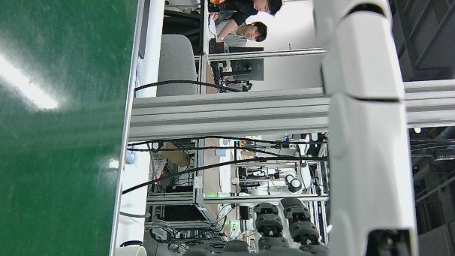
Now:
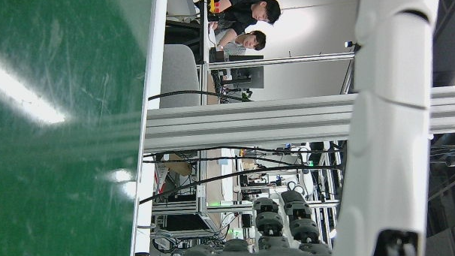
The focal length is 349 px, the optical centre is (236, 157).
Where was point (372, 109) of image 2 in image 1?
moved
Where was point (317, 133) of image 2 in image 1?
[311, 124]
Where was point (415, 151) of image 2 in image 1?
moved
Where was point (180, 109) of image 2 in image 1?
[174, 97]
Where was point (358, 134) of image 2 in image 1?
moved
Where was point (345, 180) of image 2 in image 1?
moved
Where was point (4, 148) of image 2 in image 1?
out of view
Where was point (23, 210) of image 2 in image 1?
out of view
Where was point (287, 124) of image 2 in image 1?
[282, 115]
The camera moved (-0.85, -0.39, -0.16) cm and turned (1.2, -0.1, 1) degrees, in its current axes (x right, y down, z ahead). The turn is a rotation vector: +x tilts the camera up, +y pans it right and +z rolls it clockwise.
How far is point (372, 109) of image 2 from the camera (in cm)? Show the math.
Match in image 1: it moved, so can't triangulate
Depth by eye ≈ 7.5 cm
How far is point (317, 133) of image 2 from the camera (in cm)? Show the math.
Match in image 1: (311, 124)
Lens distortion: small
Corrected for the turn = (311, 124) rotated by (-1.2, 0.1, -1) degrees = (311, 130)
Shift in x = 311 - 317 = -6 px, too small to triangulate
Depth by eye ≈ 50.2 cm
